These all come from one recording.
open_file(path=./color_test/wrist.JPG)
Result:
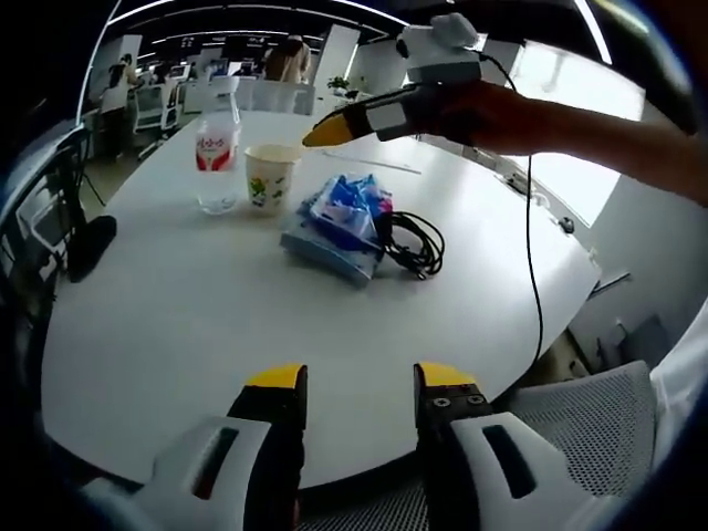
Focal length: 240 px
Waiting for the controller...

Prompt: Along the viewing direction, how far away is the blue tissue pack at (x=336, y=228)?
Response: roughly 268mm

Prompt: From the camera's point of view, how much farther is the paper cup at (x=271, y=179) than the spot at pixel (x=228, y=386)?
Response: roughly 112mm

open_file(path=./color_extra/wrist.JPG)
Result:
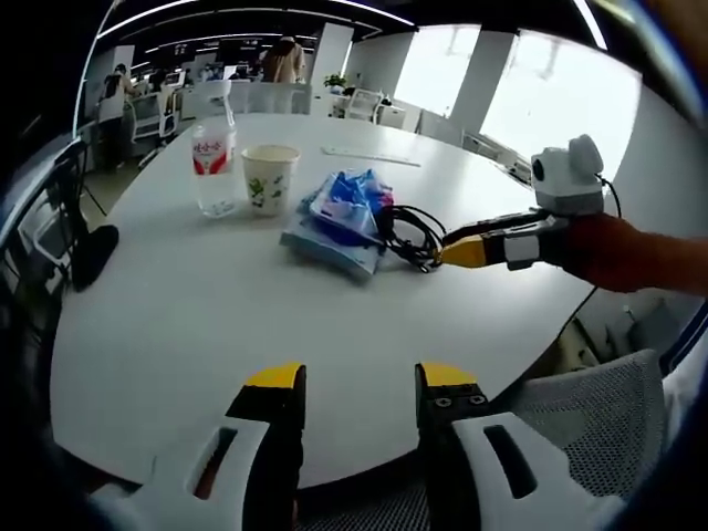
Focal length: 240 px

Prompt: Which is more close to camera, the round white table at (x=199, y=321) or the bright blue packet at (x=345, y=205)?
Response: the round white table

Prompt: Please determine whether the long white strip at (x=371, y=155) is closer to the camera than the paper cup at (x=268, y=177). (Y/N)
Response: N

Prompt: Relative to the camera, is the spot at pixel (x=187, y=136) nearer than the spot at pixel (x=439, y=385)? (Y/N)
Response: N

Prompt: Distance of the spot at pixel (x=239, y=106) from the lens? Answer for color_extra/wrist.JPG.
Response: roughly 795mm

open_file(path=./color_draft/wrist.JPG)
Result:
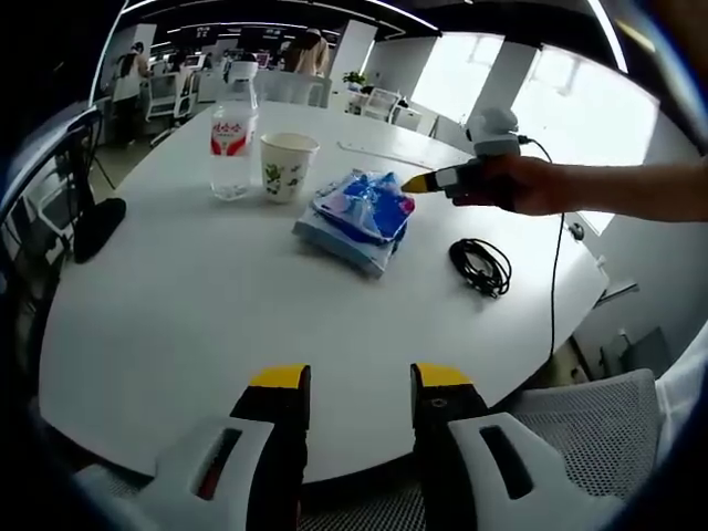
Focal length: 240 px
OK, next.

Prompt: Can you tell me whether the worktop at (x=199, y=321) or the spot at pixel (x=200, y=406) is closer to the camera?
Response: the spot at pixel (x=200, y=406)

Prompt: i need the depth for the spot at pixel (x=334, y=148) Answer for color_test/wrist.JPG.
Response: roughly 582mm

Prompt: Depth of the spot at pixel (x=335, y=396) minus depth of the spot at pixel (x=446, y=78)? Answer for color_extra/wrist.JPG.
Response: roughly -2398mm

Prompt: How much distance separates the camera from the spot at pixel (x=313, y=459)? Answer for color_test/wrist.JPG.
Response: roughly 114mm

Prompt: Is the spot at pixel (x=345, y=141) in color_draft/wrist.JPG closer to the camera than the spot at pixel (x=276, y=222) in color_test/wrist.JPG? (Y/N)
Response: N

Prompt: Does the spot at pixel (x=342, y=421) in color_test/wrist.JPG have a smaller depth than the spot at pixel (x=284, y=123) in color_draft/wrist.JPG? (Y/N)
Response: Y

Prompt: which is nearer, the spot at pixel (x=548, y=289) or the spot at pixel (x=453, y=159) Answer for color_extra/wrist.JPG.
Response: the spot at pixel (x=548, y=289)

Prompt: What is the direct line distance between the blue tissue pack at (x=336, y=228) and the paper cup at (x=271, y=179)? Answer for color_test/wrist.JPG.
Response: roughly 98mm

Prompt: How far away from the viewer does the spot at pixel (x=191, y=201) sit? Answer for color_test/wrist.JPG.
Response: roughly 259mm

